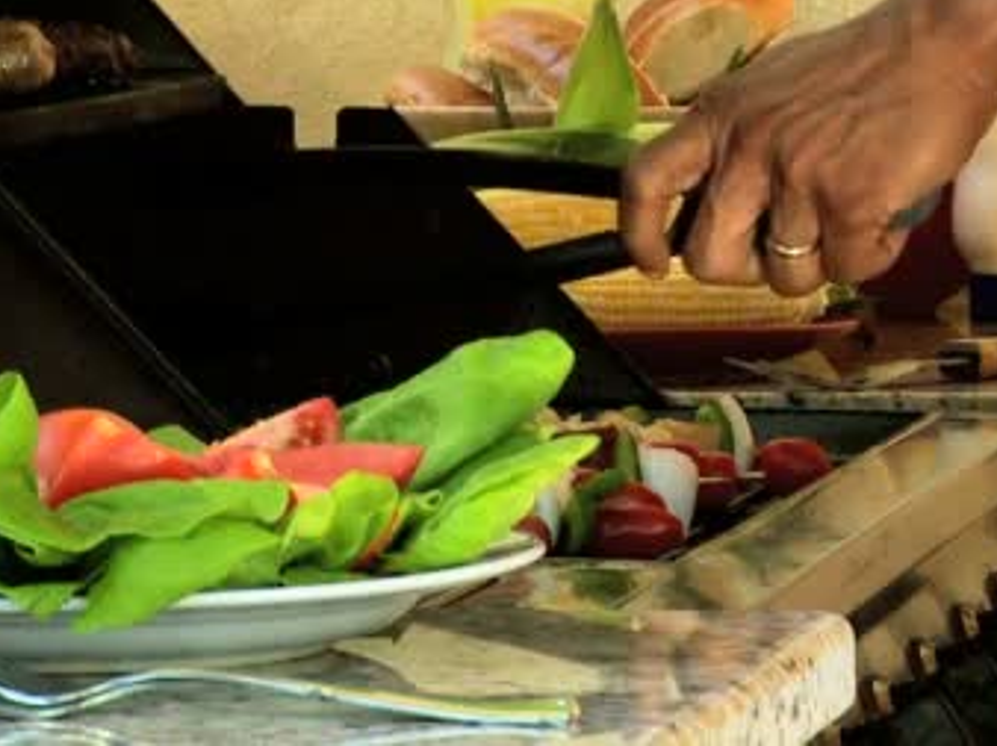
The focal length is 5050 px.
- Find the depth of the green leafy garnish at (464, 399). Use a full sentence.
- Looking through the camera, the green leafy garnish at (464, 399) is about 1695 millimetres away.
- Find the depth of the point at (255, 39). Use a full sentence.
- Looking through the camera, the point at (255, 39) is about 3821 millimetres away.
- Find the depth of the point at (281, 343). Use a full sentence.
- Looking through the camera, the point at (281, 343) is about 2185 millimetres away.
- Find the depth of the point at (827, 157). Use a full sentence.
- Looking through the camera, the point at (827, 157) is about 1981 millimetres away.
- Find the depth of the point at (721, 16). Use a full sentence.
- Looking through the camera, the point at (721, 16) is about 3252 millimetres away.
